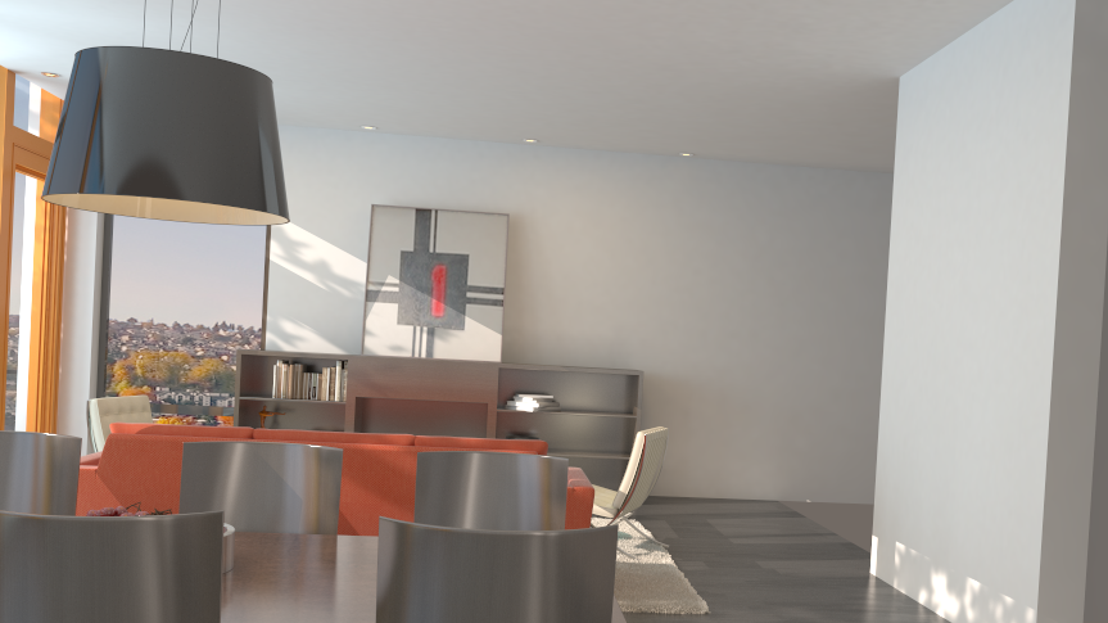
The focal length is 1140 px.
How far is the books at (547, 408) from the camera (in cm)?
993.6
